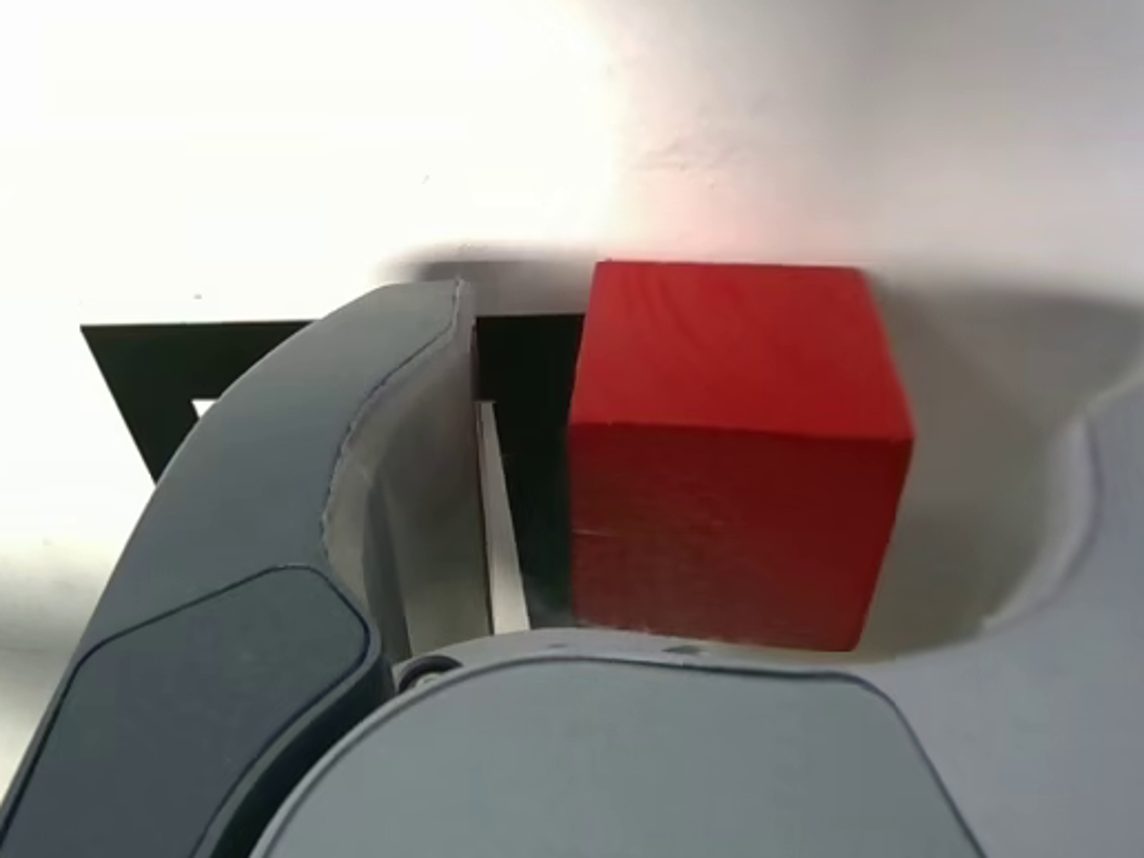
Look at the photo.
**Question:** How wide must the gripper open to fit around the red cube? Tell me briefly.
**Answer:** About 1.5 inches, judging by the image.

